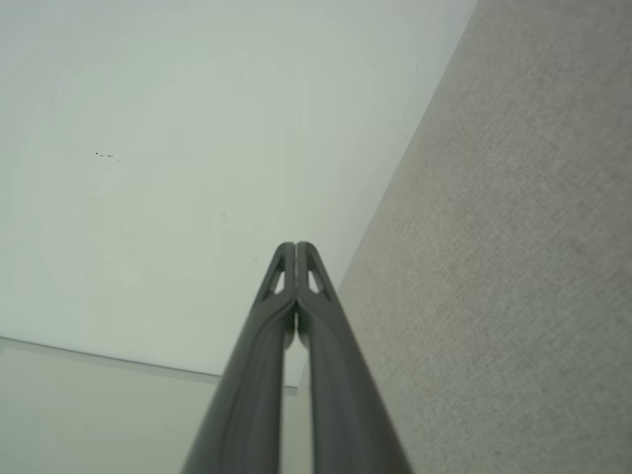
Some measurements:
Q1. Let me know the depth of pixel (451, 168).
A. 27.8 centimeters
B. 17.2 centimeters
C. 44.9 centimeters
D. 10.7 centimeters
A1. A. 27.8 centimeters

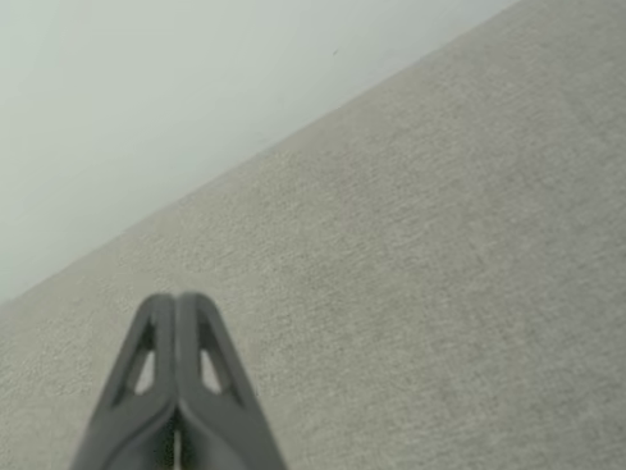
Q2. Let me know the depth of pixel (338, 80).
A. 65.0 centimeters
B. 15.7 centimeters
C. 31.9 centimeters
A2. A. 65.0 centimeters

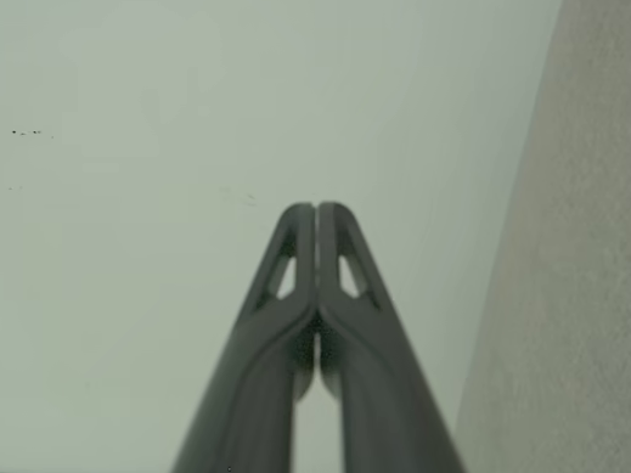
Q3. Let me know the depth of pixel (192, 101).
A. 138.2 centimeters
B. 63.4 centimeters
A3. B. 63.4 centimeters

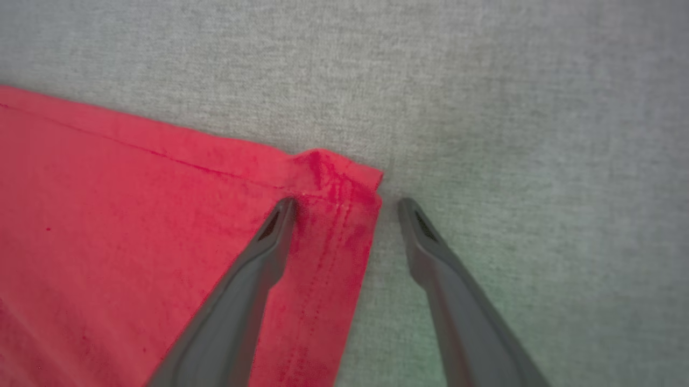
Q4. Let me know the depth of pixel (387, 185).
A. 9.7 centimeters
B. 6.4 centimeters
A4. A. 9.7 centimeters

